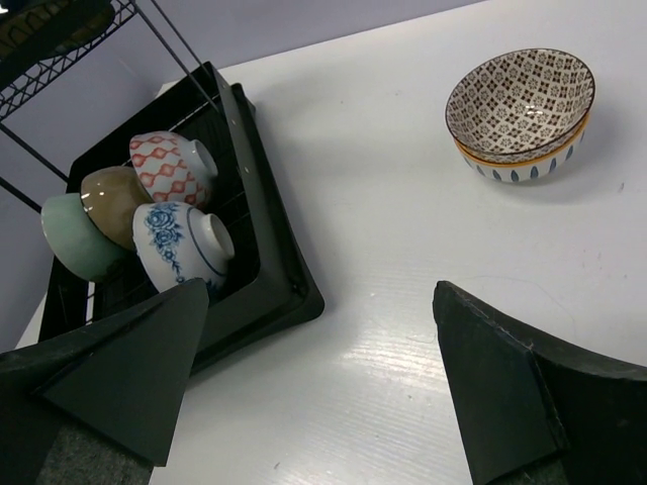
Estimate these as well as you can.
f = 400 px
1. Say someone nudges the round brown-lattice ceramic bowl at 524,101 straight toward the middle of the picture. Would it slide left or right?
left
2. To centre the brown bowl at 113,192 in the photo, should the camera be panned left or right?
left
